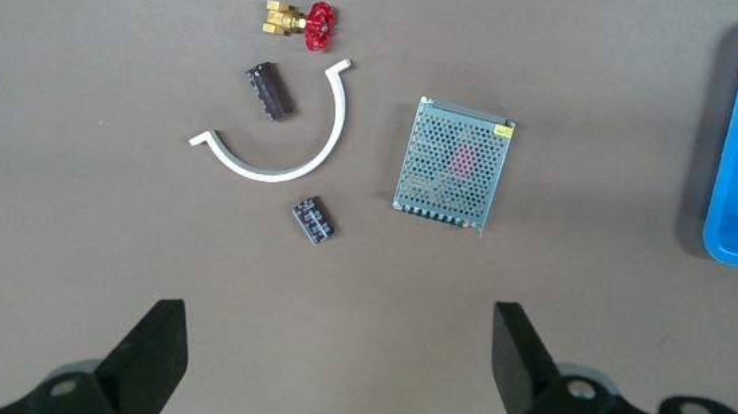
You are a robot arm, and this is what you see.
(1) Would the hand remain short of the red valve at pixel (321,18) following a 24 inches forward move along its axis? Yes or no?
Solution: No.
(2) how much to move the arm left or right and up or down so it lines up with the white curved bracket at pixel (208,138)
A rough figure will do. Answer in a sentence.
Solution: Translate 7 inches left and 1 inch up.
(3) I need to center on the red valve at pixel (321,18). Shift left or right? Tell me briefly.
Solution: Left.
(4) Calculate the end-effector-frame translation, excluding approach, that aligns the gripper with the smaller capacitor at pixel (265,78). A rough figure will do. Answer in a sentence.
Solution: Correction is 4 inches left and 3 inches up.
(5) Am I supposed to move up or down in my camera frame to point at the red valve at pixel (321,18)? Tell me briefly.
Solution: Up in the wrist-cam view.
